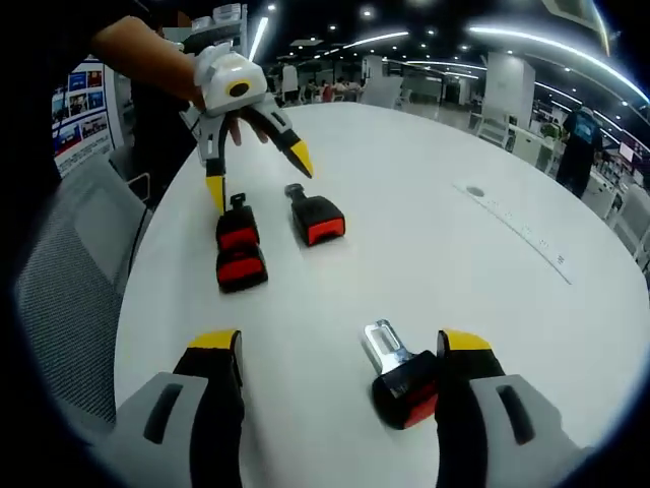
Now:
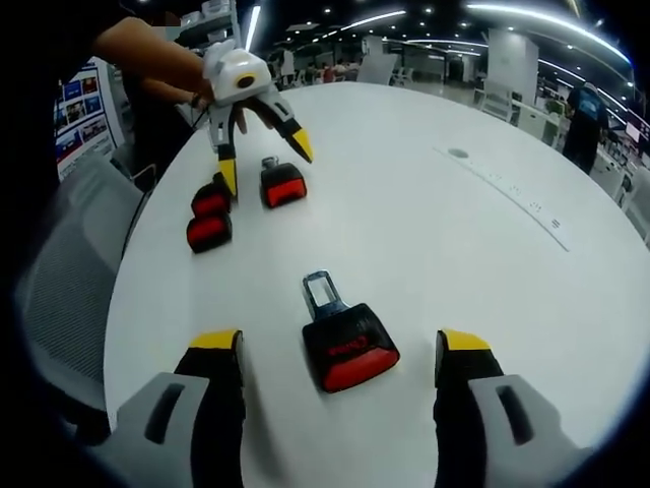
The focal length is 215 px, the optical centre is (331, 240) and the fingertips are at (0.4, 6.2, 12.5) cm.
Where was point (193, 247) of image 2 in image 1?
[223, 285]
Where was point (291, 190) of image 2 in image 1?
[331, 229]
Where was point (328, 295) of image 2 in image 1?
[390, 343]
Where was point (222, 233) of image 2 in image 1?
[258, 272]
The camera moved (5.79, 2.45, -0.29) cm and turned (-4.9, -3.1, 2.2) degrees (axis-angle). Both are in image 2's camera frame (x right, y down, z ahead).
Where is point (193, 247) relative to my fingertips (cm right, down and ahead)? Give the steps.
In image 1: (223, 285)
Lens distortion: too large to triangulate
Depth by eye ≈ 20.1 cm
Right of the camera ≈ -15.1 cm
Down from the camera ≈ 0.8 cm
From the fingertips = (right, down, depth) - fingertips = (-15.1, 0.8, 20.1) - (0.4, 6.2, 12.5) = (-15.5, -5.4, 7.6) cm
Between the fingers? no
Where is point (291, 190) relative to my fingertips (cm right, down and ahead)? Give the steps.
In image 1: (331, 229)
Lens distortion: small
With the camera's turn undone = (331, 229) rotated by (4.9, 3.1, -2.2) degrees = (342, 210)
Disparity in x = 342 - 291 = 51 px
Pixels from centre = 342 - 331 = 11 px
Depth = (focal length · move right - pixels from centre · move ahead) / disparity = (215 · 5.79 - 11 · (-0.29)) / 51 = (1244.85 - (-3.19)) / 51 = 1248.04 / 51 = 24.5 cm
Right of the camera ≈ -4.6 cm
Down from the camera ≈ -5.8 cm
From the fingertips = (right, down, depth) - fingertips = (-4.6, -5.8, 24.5) - (0.4, 6.2, 12.5) = (-5.0, -12.0, 12.0) cm
Between the fingers? no
